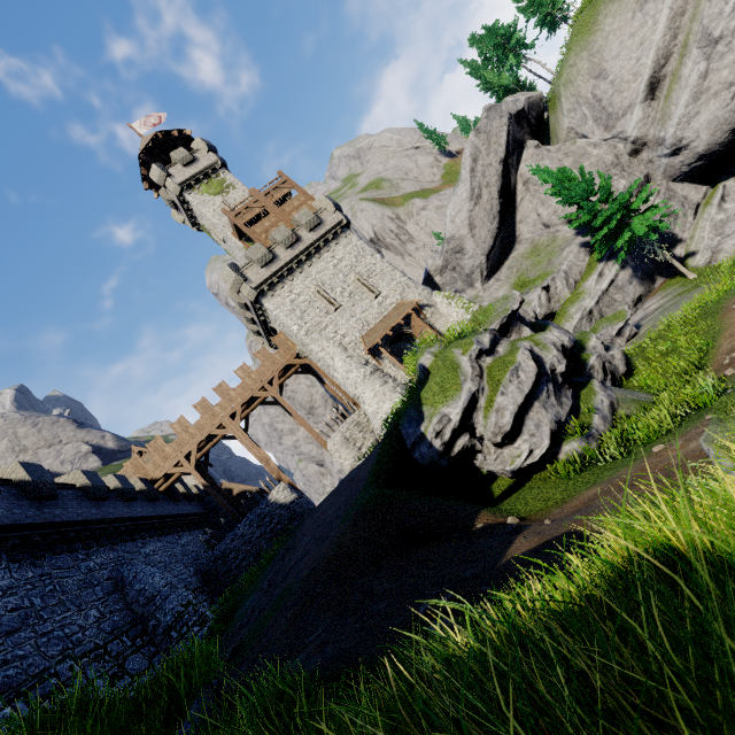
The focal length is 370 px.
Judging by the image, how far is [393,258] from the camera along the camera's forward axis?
5788cm

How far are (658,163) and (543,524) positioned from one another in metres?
33.8

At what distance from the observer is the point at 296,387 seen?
196 feet

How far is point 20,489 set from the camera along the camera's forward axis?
50.2 ft

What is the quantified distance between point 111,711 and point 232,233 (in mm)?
35072

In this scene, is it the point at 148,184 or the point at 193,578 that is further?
the point at 148,184

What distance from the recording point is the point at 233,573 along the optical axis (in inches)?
936

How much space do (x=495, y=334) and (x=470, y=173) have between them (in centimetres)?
2515

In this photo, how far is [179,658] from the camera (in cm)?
629

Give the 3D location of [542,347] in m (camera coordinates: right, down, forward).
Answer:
(6.66, -0.76, 13.98)

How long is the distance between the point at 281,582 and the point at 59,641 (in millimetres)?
7417

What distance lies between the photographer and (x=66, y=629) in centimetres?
1244

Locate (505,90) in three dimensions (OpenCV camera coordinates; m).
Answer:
(20.40, -40.89, 54.19)

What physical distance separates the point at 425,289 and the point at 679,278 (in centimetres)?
1800

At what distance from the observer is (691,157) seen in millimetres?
27297

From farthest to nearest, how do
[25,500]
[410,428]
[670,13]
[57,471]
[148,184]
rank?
[57,471] > [148,184] > [670,13] > [25,500] > [410,428]

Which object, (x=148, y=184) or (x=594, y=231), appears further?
(x=148, y=184)

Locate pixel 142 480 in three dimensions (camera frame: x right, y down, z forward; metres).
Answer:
(-15.45, 7.79, 25.30)

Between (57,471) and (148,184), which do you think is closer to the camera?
(148,184)

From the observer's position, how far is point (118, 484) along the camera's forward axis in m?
22.1

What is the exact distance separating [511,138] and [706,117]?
13.6 m

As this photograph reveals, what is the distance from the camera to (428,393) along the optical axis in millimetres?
12539

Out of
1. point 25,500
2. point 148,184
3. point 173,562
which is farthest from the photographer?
point 148,184
